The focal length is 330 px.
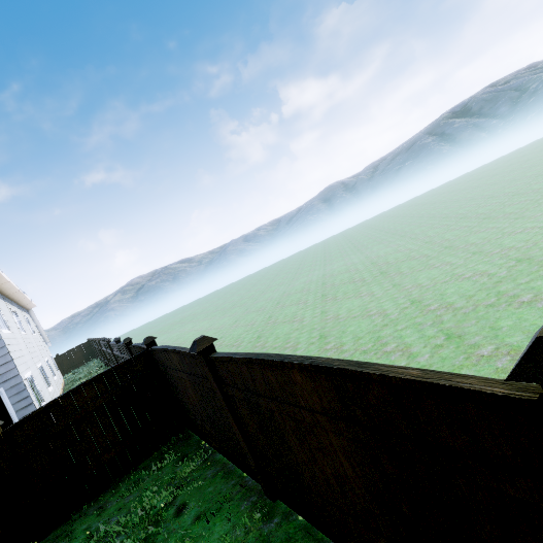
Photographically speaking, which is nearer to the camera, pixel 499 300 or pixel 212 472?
pixel 212 472

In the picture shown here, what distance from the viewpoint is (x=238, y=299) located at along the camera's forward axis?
92.0ft

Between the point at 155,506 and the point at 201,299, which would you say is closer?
the point at 155,506

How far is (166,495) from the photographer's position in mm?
5534

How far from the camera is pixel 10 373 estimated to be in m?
10.0

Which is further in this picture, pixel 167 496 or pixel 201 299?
pixel 201 299

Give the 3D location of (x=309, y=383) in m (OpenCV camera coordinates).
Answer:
(0.28, 0.84, 2.57)

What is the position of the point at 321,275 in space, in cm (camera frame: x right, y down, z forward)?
(287, 20, 1939)

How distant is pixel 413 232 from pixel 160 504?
62.2 ft

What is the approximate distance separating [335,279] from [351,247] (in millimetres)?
10796

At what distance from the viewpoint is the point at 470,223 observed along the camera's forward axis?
15.7 metres

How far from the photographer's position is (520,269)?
25.4ft

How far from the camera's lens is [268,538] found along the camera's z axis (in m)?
3.91

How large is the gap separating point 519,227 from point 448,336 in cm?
741

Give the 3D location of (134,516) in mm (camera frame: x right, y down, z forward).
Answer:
(-2169, 3837, 5301)

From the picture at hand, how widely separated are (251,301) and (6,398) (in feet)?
49.0

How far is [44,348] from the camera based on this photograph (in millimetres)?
22003

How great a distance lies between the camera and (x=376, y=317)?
349 inches

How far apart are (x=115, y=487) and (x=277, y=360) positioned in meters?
5.93

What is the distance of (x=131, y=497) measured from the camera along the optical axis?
5942mm

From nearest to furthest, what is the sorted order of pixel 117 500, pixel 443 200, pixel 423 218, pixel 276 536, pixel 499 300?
pixel 276 536 → pixel 117 500 → pixel 499 300 → pixel 423 218 → pixel 443 200

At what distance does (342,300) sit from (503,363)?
735 cm

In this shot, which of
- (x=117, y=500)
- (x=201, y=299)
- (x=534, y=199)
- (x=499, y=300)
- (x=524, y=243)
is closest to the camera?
(x=117, y=500)
